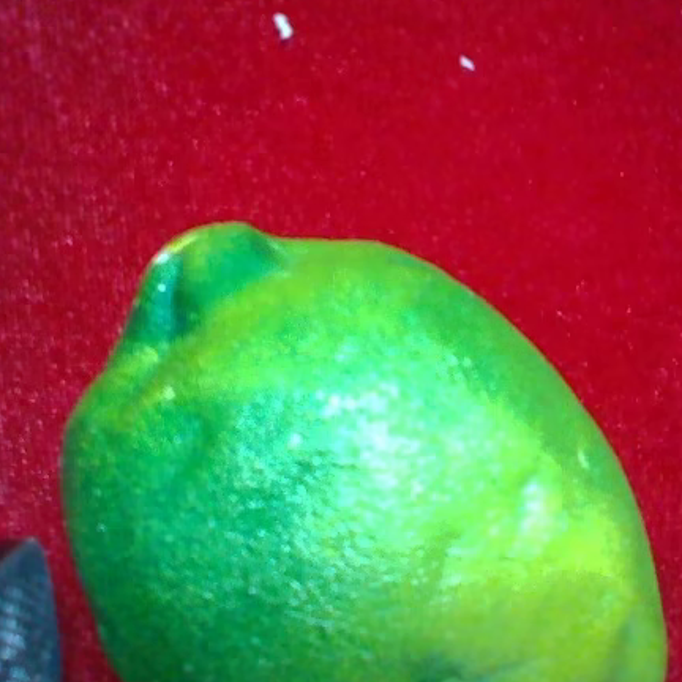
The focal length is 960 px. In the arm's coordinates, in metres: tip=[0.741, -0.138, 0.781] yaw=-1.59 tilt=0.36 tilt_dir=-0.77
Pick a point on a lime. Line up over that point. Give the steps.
Lime: pixel (357, 482)
Where the gripper would land: (434, 570)
Gap right in the image: about -0.015 m
Gap up in the image: about 0.020 m
Image right, in the arm's axes = (cos(yaw), sin(yaw)) = (cos(-1.59), sin(-1.59)) = (-0.019, -1.000)
Image up, in the arm's axes = (-sin(yaw), cos(yaw)) = (1.000, -0.019)
Move = gap right * image right + gap up * image up = -0.015 * (-0.019, -1.000) + 0.020 * (1.000, -0.019) = (0.020, 0.015) m
Target = tip + move = (0.741, -0.138) + (0.020, 0.015) = (0.761, -0.123) m
Distance to move = sqrt(0.020^2 + 0.015^2) = 0.025 m
Lined up before the move (within 0.02 m)? 0.025 >= 0.02, so no
